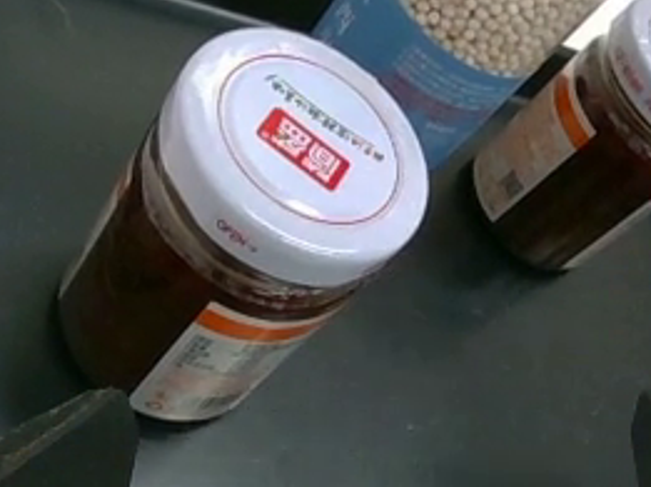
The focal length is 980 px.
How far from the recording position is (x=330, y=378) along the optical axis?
1.001 feet

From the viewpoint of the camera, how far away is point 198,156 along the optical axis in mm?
198

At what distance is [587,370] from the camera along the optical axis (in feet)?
1.192

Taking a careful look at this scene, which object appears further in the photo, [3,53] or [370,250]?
[3,53]

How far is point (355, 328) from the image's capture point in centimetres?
32.1

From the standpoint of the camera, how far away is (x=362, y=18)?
0.279 meters

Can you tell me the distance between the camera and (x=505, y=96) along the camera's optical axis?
285mm

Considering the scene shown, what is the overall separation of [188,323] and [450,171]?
185 mm

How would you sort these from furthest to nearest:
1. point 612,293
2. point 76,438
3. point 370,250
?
point 612,293 → point 370,250 → point 76,438

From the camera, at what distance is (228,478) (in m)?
0.271

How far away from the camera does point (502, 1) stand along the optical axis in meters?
0.251

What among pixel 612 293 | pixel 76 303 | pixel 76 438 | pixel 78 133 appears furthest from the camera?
pixel 612 293

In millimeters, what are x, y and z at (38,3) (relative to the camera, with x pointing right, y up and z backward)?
(-91, 77, -326)

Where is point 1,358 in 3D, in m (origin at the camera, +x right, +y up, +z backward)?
(-0.084, -0.030, -0.259)

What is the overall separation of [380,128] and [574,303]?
0.182 meters

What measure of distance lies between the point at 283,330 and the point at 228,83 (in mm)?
57

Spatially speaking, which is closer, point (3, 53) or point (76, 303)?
point (76, 303)

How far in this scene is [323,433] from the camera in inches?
11.56

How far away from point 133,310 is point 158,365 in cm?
1.7

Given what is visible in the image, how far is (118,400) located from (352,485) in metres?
0.153

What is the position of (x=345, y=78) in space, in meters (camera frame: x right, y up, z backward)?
(0.005, 0.038, -0.231)
